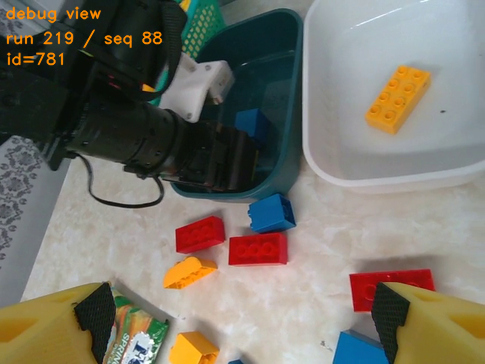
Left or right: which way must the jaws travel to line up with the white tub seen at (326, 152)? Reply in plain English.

For the white tub seen at (326, 152), it's right.

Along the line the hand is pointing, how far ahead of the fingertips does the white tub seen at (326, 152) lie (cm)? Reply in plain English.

23.1cm forward.

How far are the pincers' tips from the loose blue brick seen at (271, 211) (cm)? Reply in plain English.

I'd put it at 22.6cm.

